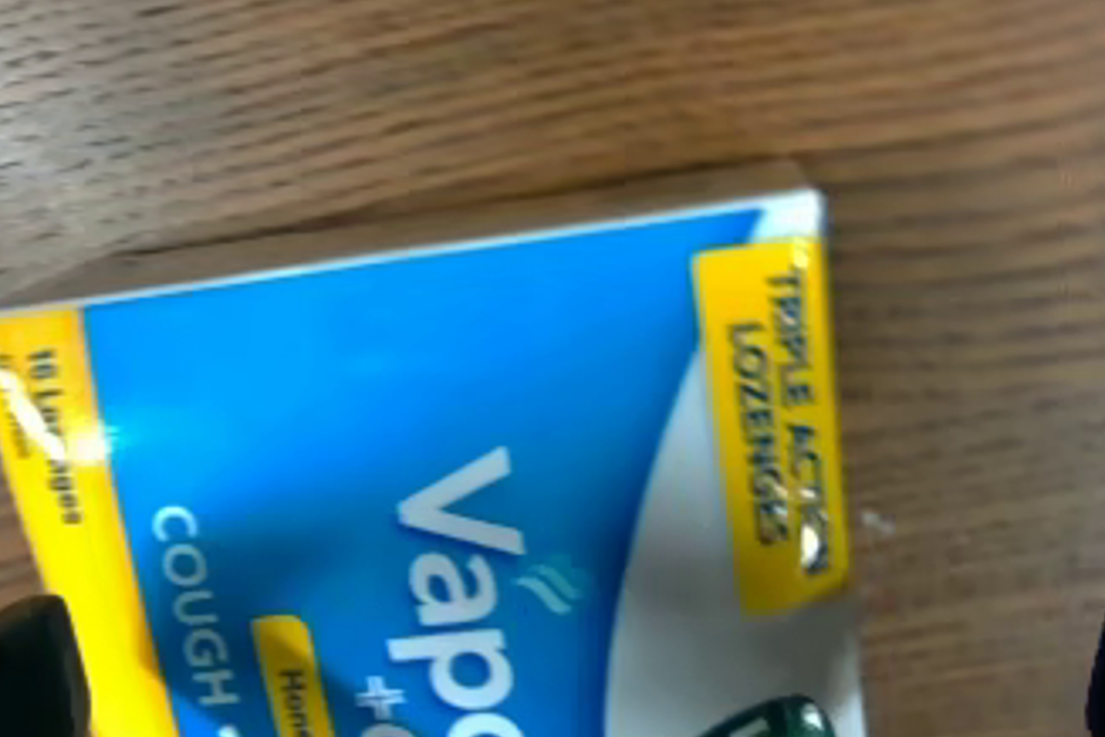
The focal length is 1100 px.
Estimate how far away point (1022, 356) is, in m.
0.12
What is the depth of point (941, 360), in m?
0.13
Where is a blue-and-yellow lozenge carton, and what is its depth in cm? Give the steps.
Location: (427, 458)
Endpoints: (46, 580), (844, 513)
Span in the image = √((844 − 46)² + (580 − 513)²) = 801 px
True span ≈ 7.6 cm
Distance from the camera = focal length × true span / span in the image = 1100 × 7.6 / 801 = 10.4 cm
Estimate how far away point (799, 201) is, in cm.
9.5
